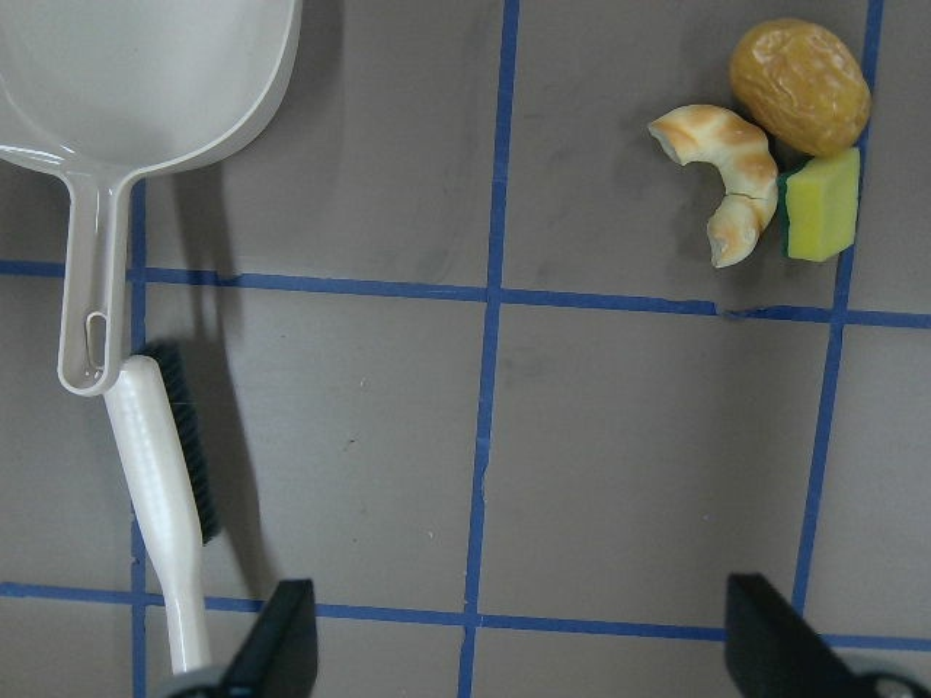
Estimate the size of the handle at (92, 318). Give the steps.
Real size ≈ 12.7 cm
Edges: (89, 395), (98, 180)
Size in pixels = √((98 - 89)² + (395 - 180)²) = 215 px
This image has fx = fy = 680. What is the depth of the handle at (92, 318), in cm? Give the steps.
Depth = focal length · real size / size in pixels = 680 · 12.7 / 215 = 40.2 cm
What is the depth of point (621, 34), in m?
0.437
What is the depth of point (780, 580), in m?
0.485
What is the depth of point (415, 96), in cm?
44.4
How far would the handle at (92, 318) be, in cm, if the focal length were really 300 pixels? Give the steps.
Depth = focal length · real size / size in pixels = 300 · 12.7 / 215 = 17.7 cm
